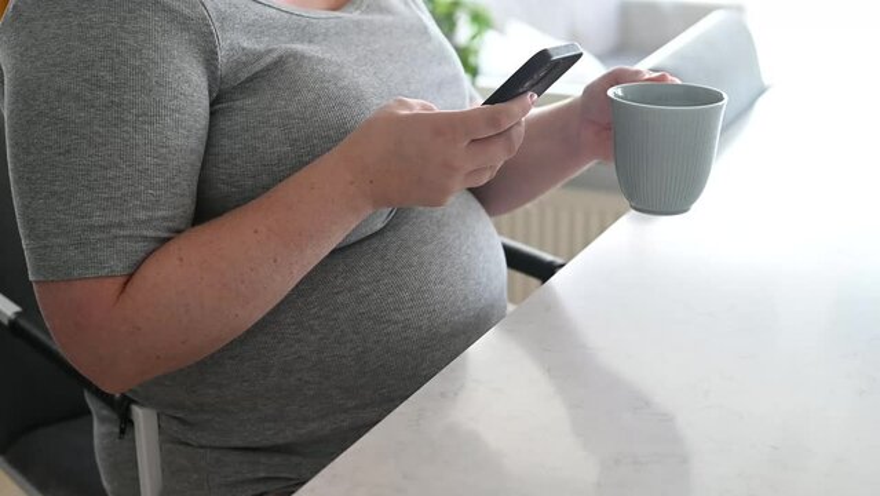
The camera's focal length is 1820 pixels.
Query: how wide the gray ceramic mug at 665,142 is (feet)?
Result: 0.3
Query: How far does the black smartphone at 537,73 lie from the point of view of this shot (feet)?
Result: 4.4
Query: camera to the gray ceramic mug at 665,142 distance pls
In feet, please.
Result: 4.7
